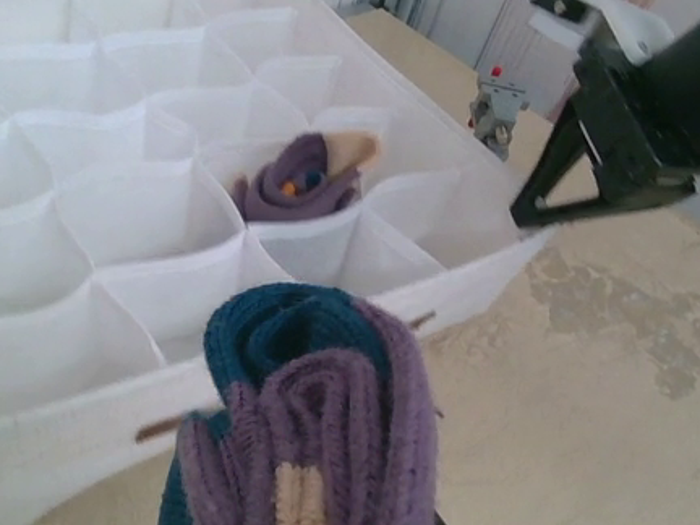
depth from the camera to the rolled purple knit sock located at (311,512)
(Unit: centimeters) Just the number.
7.3
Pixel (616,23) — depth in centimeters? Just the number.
31.0
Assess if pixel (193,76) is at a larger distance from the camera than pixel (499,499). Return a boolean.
True
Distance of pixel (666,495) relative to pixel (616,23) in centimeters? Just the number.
27.1
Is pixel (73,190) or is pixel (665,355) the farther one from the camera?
pixel (665,355)
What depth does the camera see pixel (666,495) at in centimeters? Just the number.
38.5
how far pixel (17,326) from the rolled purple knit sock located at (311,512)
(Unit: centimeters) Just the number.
24.4
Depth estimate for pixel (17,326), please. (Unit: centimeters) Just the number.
27.0
